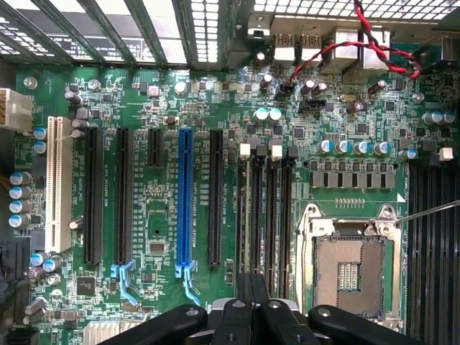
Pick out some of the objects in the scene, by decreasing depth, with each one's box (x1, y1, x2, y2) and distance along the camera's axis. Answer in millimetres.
black memory slot: [407, 162, 460, 345], 204 mm
silver capacitor: [422, 111, 443, 125], 199 mm
black memory slot: [264, 158, 278, 298], 199 mm
black memory slot: [236, 159, 247, 272], 199 mm
green motherboard: [17, 67, 458, 345], 198 mm
black memory slot: [249, 157, 264, 273], 198 mm
silver capacitor: [353, 142, 368, 155], 196 mm
silver capacitor: [346, 102, 364, 115], 195 mm
black expansion slot: [208, 129, 224, 266], 193 mm
black memory slot: [279, 160, 295, 299], 192 mm
silver capacitor: [311, 82, 327, 96], 190 mm
silver capacitor: [300, 79, 316, 96], 190 mm
silver capacitor: [259, 74, 273, 89], 189 mm
black expansion slot: [147, 128, 165, 168], 189 mm
silver capacitor: [24, 297, 47, 316], 188 mm
black expansion slot: [114, 128, 134, 264], 187 mm
black expansion slot: [83, 127, 104, 264], 187 mm
silver capacitor: [64, 91, 83, 106], 186 mm
blue expansion slot: [175, 129, 199, 305], 186 mm
white expansion slot: [45, 116, 73, 252], 179 mm

